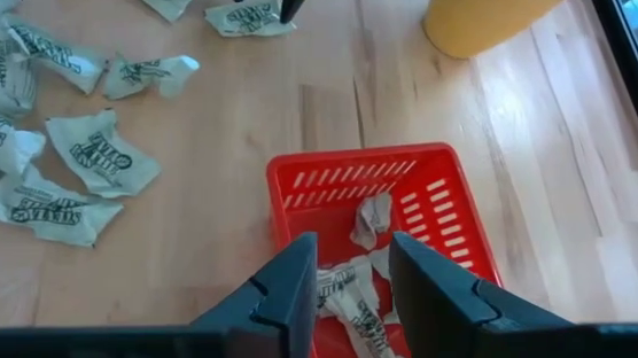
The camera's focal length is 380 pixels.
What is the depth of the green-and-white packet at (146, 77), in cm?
21.7
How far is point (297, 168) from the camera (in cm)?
17.9
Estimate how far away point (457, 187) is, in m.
0.21
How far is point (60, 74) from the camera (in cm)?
20.3
